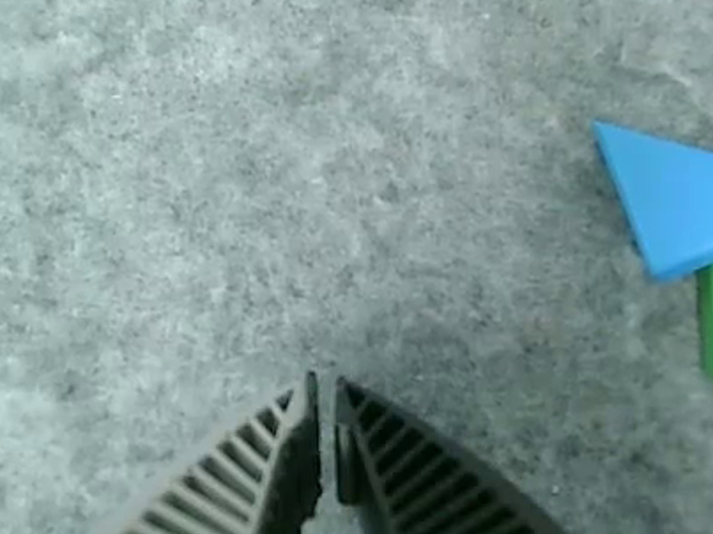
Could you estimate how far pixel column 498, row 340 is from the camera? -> about 14.3 cm
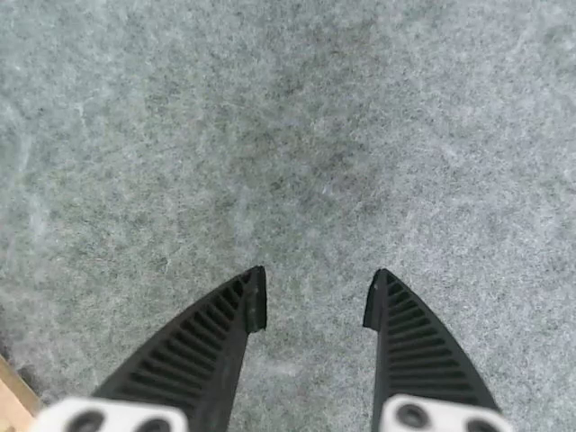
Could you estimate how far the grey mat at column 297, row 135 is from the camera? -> about 18.3 cm
